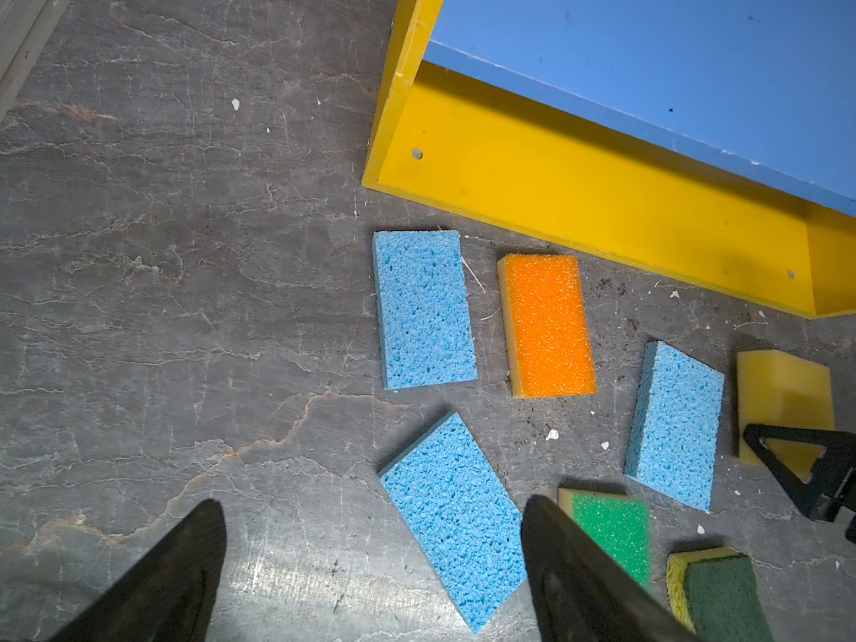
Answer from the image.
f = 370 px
In this view, is the scourer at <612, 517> located to the left of the fingertips?
No
What horizontal direction, left or right, takes the orange sponge at <550, 352> to the light blue sponge at <679, 397> in this picture?
Right
Take the orange sponge at <550, 352> as the reference point: in the frame, is the scourer up or down from it?
Down
Determine whether a 0.1 m forward translation of the gripper leaves the fingertips short of the point level with the orange sponge at <550, 352>.
Yes
The scourer doesn't move. Which direction in the frame, up or down, does the light blue sponge at <679, 397> have to travel to reach it?
Down
